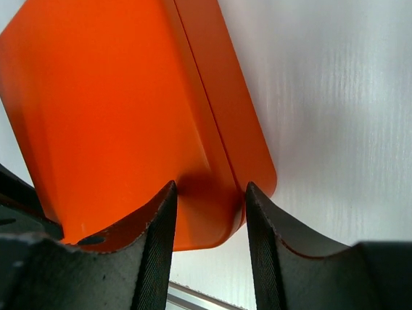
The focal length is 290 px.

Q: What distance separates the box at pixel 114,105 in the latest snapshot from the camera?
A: around 6.2 inches
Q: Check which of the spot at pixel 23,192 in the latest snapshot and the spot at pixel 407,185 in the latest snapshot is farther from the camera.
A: the spot at pixel 23,192 in the latest snapshot
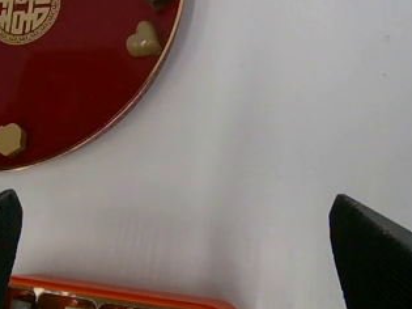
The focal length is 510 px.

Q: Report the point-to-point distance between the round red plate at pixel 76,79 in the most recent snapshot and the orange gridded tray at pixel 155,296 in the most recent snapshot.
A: around 7.5 inches
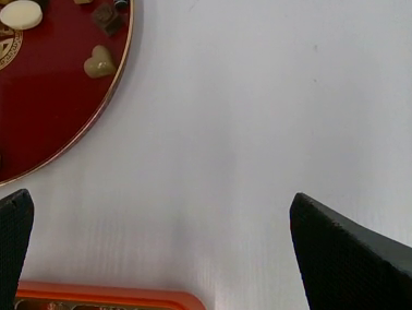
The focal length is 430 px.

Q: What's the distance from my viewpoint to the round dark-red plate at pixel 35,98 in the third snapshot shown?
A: around 14.8 inches
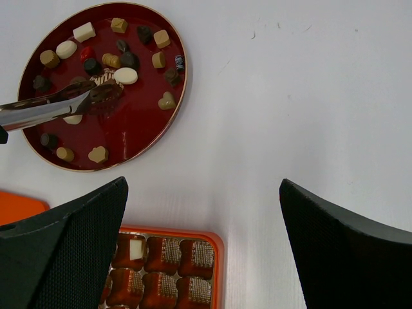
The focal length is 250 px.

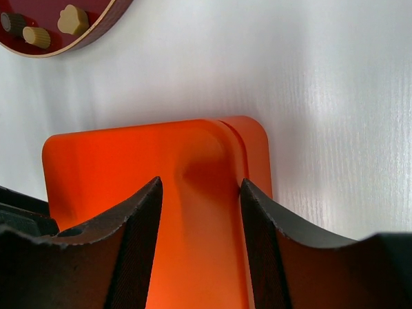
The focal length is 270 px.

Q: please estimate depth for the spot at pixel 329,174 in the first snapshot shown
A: around 6.7 inches
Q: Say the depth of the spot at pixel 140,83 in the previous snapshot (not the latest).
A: around 16.3 inches
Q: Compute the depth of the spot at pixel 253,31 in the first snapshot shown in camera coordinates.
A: around 6.9 inches
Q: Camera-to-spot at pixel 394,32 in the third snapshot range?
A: around 14.0 inches
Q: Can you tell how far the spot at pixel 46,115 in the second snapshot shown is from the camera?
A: around 16.2 inches
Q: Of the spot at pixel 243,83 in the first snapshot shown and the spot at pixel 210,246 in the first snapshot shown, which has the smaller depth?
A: the spot at pixel 210,246 in the first snapshot shown
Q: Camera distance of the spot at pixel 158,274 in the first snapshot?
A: around 3.7 inches
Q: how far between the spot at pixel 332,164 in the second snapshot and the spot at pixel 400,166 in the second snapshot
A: around 1.8 inches
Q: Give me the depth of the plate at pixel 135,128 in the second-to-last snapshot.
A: around 15.6 inches
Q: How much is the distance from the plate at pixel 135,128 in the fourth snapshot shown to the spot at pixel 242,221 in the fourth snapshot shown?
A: around 8.5 inches
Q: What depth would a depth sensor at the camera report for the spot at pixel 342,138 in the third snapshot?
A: around 13.5 inches
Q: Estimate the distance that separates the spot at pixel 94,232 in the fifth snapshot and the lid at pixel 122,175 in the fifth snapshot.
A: around 4.3 inches
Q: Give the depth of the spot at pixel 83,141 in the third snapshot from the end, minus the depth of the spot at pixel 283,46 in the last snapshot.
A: 7.0 inches
